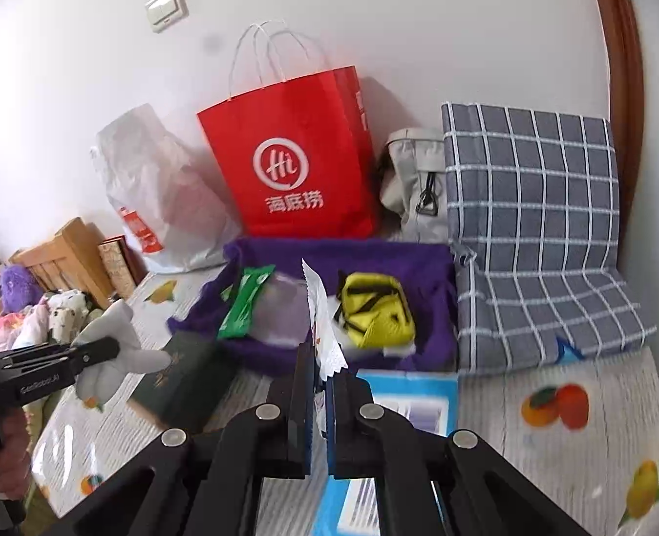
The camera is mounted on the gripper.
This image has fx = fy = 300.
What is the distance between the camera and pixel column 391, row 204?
0.444 metres
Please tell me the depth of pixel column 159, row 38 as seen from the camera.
0.401 metres
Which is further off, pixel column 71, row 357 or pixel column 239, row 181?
Pixel column 239, row 181
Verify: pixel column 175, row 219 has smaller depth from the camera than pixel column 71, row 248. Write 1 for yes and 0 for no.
1
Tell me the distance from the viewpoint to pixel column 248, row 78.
0.449 metres
